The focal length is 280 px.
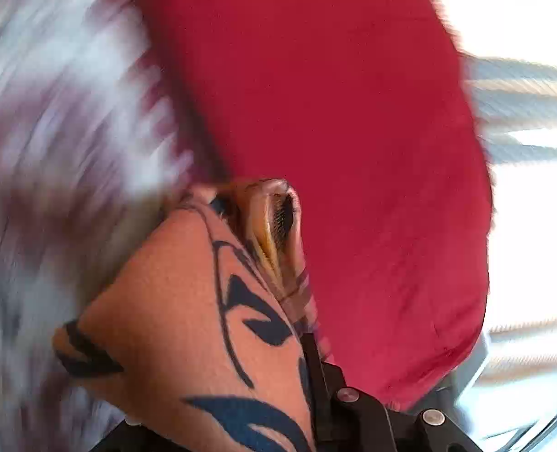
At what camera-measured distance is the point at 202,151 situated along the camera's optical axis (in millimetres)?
311

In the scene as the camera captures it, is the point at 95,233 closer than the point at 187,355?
No

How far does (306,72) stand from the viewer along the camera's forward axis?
1.146ft

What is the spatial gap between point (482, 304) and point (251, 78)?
72.0 centimetres

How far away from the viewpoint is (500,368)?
32.67 inches

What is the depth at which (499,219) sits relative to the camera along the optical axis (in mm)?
702

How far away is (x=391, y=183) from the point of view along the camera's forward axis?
44.5 centimetres

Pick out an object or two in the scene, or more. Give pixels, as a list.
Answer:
- orange patterned garment (190, 312)

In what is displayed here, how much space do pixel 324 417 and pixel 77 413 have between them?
13.9 centimetres

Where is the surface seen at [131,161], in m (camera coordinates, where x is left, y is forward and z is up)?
(0.113, 0.195, 0.054)

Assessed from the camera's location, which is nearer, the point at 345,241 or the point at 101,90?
the point at 101,90

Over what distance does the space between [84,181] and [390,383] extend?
27.42 inches

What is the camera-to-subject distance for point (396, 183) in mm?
449

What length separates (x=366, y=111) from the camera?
39.5 cm

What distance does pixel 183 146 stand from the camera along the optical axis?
272 millimetres

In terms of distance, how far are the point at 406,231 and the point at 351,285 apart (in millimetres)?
145

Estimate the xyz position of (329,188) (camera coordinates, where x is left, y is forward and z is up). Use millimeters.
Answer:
(-76, 414, 58)

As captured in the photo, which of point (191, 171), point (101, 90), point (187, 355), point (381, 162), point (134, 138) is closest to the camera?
point (187, 355)
